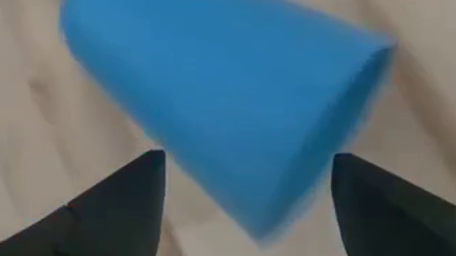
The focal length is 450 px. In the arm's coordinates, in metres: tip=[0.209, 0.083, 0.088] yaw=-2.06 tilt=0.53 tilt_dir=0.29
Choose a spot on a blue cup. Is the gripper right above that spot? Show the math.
Blue cup: at (218, 98)
Where the gripper would land: (276, 161)
Offset right in the picture ~ -0.018 m
Offset up in the picture ~ 0.017 m
Picture right, in the arm's axes = (cos(yaw), sin(yaw)) = (cos(-2.06), sin(-2.06)) = (-0.470, -0.883)
Picture up, in the arm's axes = (-sin(yaw), cos(yaw)) = (0.883, -0.470)
Move = offset right * picture right + offset up * picture up = -0.018 * (-0.470, -0.883) + 0.017 * (0.883, -0.470) = (0.023, 0.008) m
New position = tip + move = (0.209, 0.083) + (0.023, 0.008) = (0.232, 0.091) m
Length of the move = sqrt(0.023**2 + 0.008**2) = 0.024 m
Lined up (within 0.02 m)? 0.024 >= 0.02, so no
